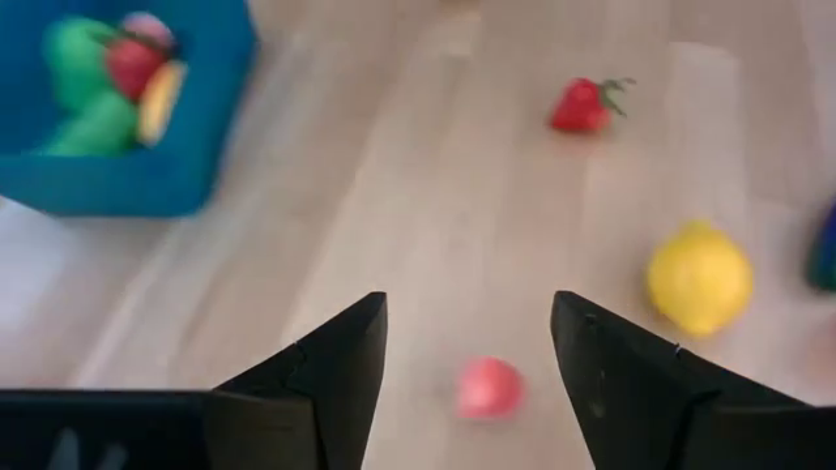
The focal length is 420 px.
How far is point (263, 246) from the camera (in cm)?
24.4
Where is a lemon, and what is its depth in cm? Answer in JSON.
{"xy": [700, 268], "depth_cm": 19.6}
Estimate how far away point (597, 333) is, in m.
0.080
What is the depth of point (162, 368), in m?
0.212
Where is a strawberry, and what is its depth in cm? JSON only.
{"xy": [584, 109], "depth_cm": 26.2}
